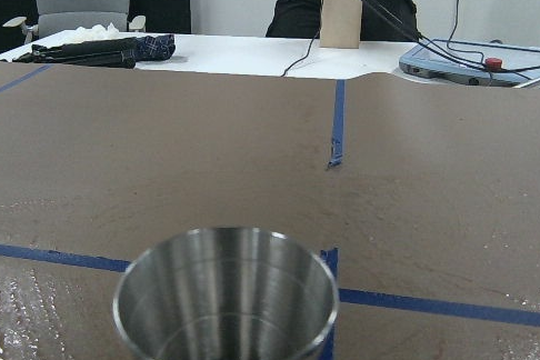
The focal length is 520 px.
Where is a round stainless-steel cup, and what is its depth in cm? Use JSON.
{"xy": [216, 301], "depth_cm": 17.6}
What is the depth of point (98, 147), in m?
0.465
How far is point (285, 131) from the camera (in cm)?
49.4
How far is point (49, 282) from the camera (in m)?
0.291
